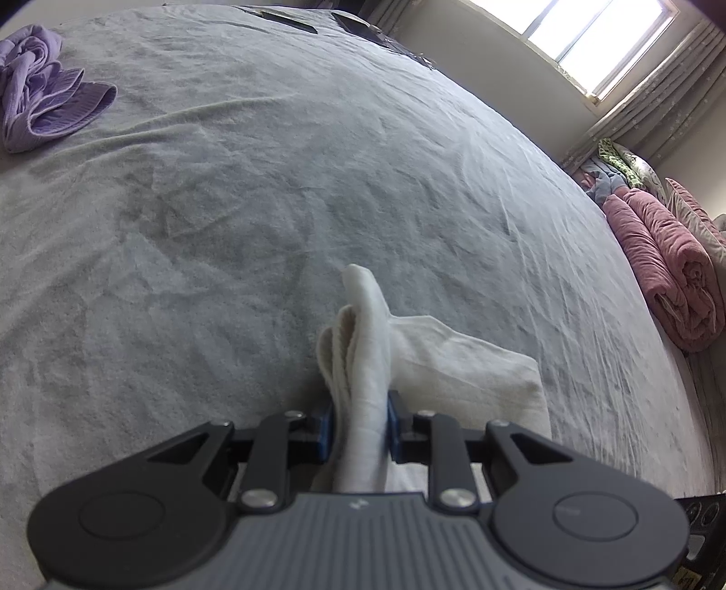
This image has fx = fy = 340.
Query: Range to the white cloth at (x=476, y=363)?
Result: 18.5 cm
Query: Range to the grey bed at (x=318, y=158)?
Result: 27.2 cm
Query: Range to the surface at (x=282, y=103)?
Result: 30.2 cm
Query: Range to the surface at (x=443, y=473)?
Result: 6.8 cm
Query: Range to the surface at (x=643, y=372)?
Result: 45.5 cm
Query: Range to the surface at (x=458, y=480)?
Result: 6.5 cm
